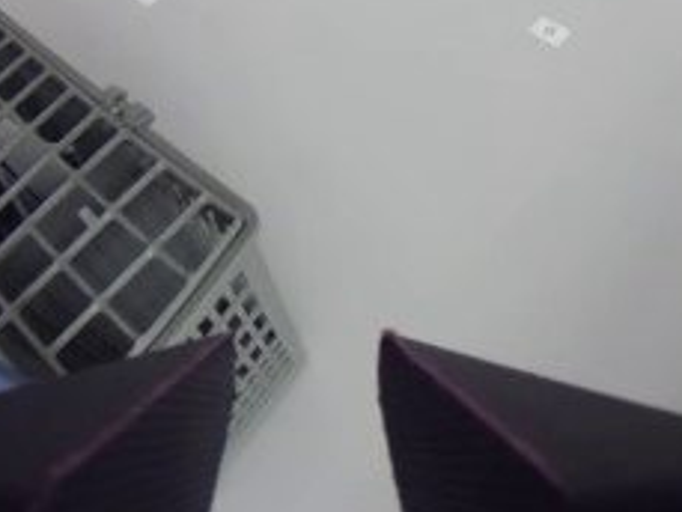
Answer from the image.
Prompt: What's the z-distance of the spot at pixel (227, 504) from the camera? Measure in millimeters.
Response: 249 millimeters.

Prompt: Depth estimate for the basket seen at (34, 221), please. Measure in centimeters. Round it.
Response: 16 centimeters.

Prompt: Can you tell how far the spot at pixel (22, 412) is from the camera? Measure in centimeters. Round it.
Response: 7 centimeters.

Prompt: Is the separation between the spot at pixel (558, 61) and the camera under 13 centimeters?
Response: No.

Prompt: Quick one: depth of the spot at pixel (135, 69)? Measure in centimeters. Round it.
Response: 35 centimeters.

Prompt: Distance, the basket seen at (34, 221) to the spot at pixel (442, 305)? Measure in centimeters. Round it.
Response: 17 centimeters.

